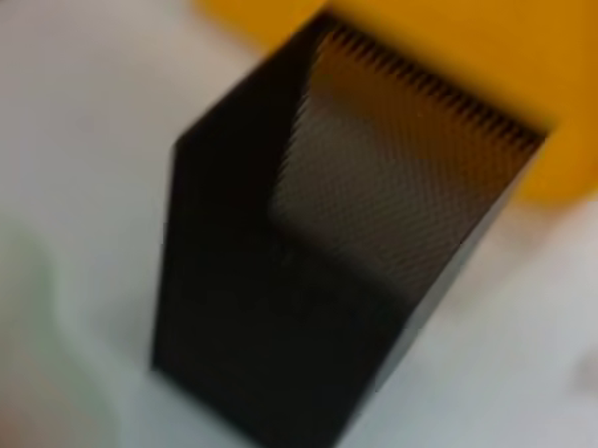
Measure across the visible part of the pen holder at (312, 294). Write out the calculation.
Real size ≈ 12.8 cm
Opposite edges: (189, 396), (418, 61)
Apparent size = √((418 - 189)² + (396 - 61)²) = 406 px
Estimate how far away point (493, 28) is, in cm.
29.3
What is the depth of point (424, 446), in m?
0.28
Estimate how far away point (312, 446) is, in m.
0.26
